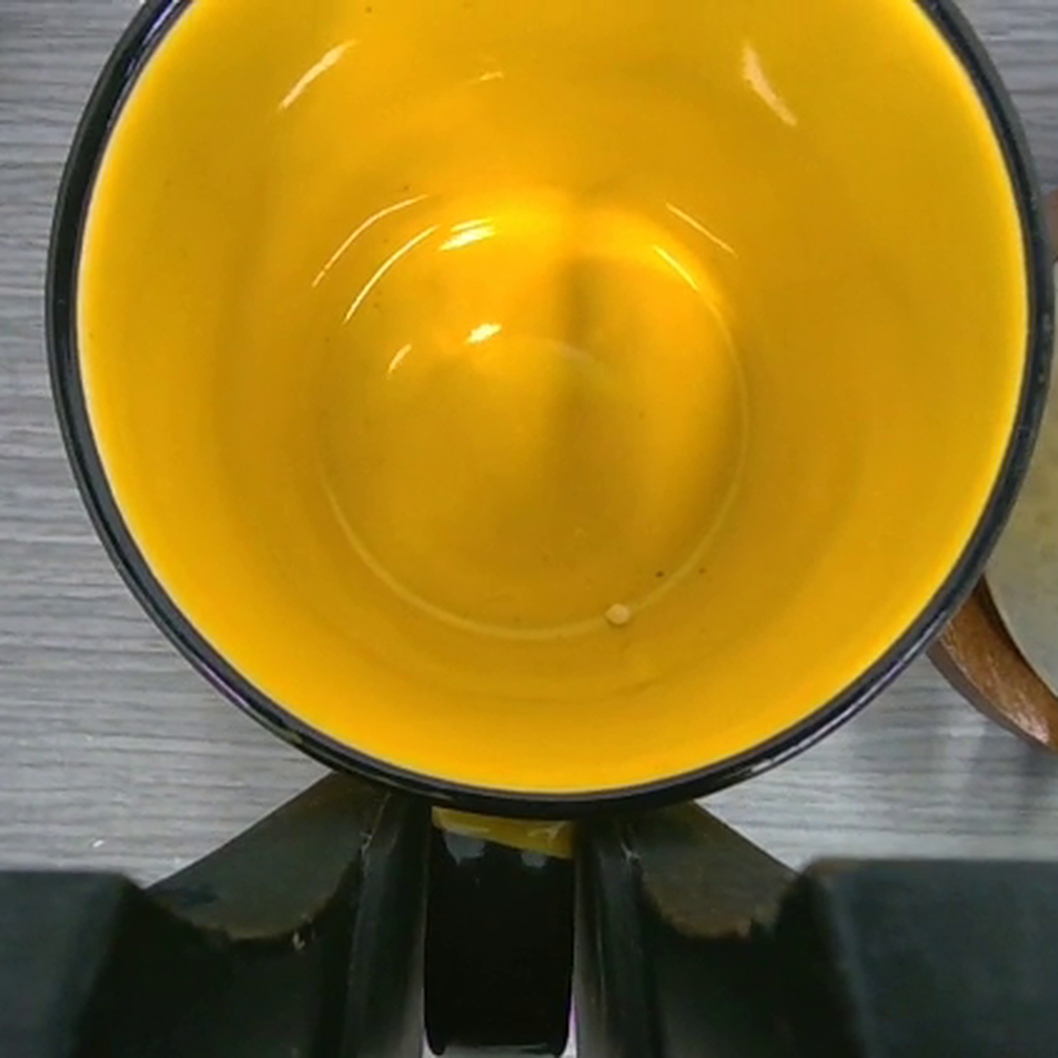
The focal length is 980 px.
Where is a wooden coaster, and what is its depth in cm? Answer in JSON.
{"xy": [974, 655], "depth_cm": 16.7}
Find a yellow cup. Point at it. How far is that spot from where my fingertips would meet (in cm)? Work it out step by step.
Where the fingertips would meet: pixel (497, 714), depth ≈ 14.9 cm
Yellow cup: pixel (547, 373), depth ≈ 13.9 cm
Ahead = object depth − fingertip depth = 13.9 − 14.9 = -1.0 cm
Right of the fingertips ≈ 0.7 cm
Down from the fingertips ≈ -5.0 cm
Total distance = √(ahead² + right² + down²) = √((-1.0)² + 0.7² + (-5.0)²) = 5.1 cm
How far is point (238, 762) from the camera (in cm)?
17.9
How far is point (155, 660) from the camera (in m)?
0.18
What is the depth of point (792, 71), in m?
0.10
